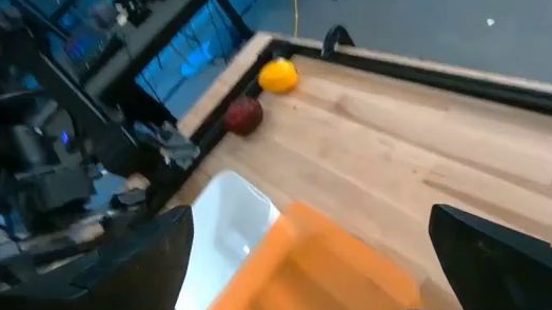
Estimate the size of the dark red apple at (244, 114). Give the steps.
True span ~ 7.3 cm
Opposite edges: (235, 132), (253, 98)
Span in the image = sqrt((253 - 235)**2 + (132 - 98)**2) = 38 px
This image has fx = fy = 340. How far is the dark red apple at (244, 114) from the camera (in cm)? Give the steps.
Depth = focal length * true span / span in the image = 340 * 7.3 / 38 = 65.3 cm
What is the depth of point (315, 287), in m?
0.427
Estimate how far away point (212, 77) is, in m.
2.685
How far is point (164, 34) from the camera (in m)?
0.878
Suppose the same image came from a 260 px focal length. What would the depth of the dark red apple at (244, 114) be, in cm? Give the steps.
Depth = focal length * true span / span in the image = 260 * 7.3 / 38 = 49.9 cm
